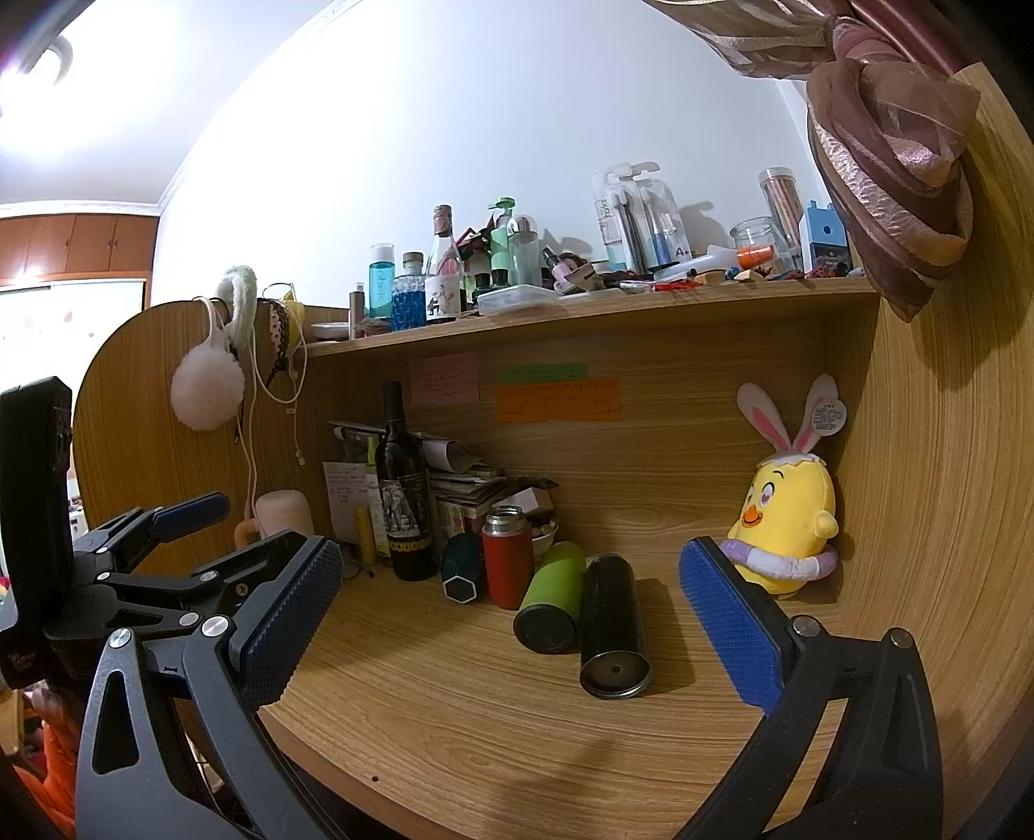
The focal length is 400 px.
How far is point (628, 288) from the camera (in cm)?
36.1
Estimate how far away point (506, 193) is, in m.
0.62
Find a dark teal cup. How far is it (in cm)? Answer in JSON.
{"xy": [464, 567], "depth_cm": 49.8}
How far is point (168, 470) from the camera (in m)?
0.39
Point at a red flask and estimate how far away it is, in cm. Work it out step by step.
Position in the image: (509, 557)
Opposite edges: (484, 560), (533, 554)
Apparent size = √((533 − 484)² + (560 − 554)²) = 49 px
True size ≈ 6.1 cm
Distance = focal length × true size / apparent size = 400 × 6.1 / 49 = 49.8 cm
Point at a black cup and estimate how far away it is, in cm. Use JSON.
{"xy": [612, 625], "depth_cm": 33.0}
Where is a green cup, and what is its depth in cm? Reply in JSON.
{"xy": [550, 605], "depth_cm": 37.3}
